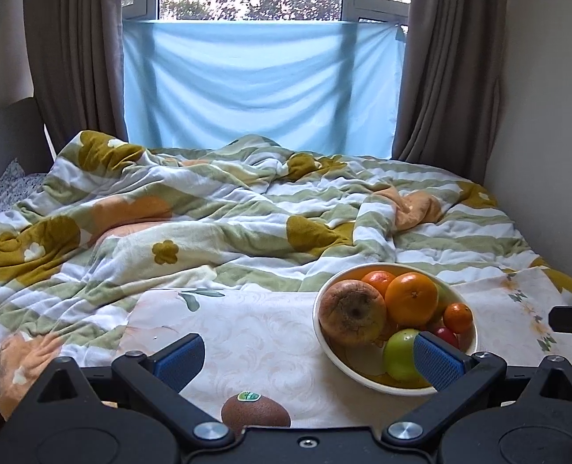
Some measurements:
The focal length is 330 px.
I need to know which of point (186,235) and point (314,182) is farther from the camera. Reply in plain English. Between point (186,235) and point (314,182), the greater distance from the camera belongs to point (314,182).
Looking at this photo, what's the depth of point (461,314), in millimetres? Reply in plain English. In camera coordinates, point (461,314) has a depth of 327 millimetres.
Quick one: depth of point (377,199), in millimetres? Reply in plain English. The distance from the camera to point (377,199) is 919 millimetres.
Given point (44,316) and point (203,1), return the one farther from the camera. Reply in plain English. Of point (44,316) and point (203,1), the more distant from the viewpoint is point (203,1).
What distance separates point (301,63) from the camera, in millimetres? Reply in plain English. Looking through the camera, point (301,63) is about 1342 millimetres away.
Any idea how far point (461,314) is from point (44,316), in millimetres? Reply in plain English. Taking depth into account, point (461,314) and point (44,316) are 805 millimetres apart.
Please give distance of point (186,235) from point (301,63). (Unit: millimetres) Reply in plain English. The actual distance between point (186,235) and point (301,63) is close to 1004 millimetres.
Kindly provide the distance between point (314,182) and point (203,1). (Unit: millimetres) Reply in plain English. The actual distance between point (314,182) and point (203,1) is close to 1011 millimetres.
